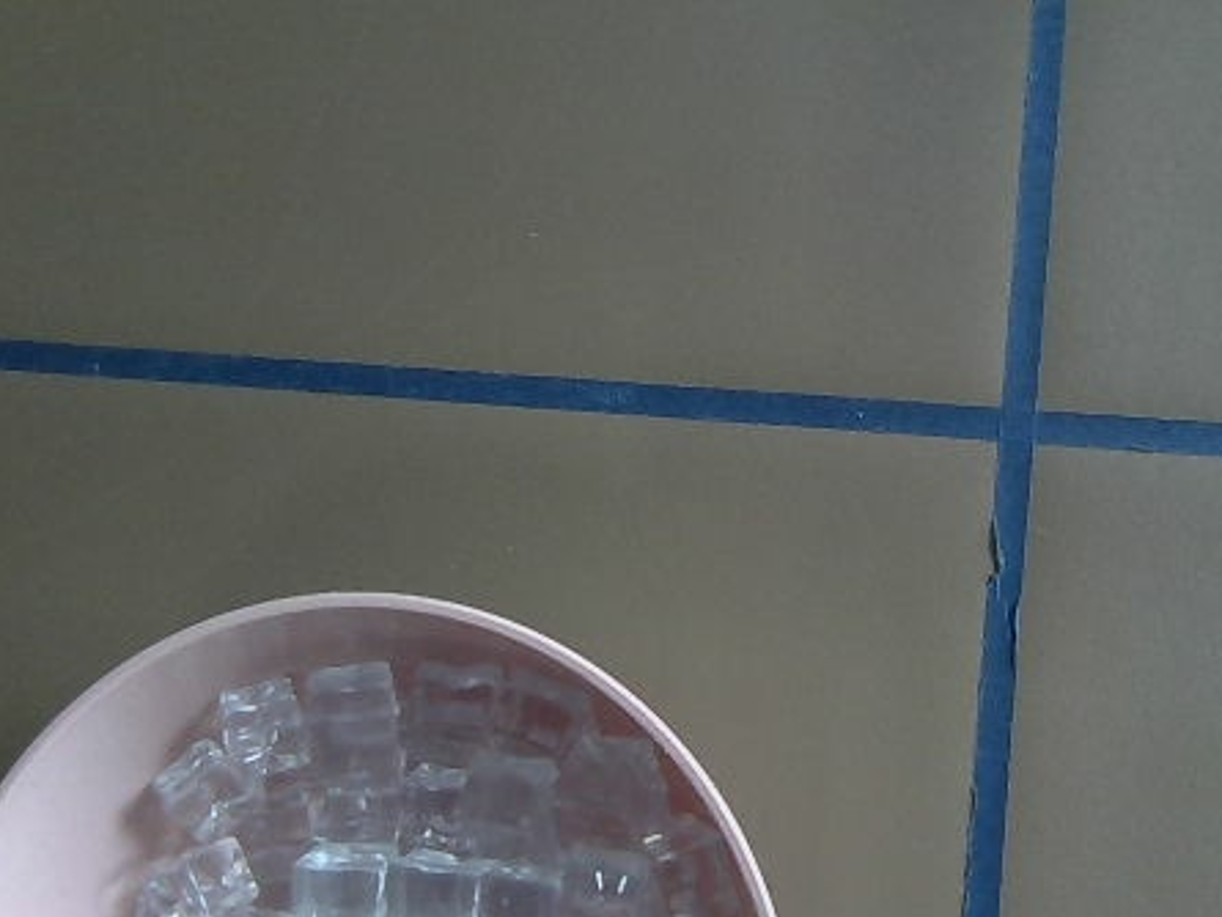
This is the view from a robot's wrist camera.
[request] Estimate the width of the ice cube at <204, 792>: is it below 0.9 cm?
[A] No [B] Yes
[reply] A
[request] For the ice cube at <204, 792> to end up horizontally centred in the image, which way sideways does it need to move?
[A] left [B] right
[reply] B
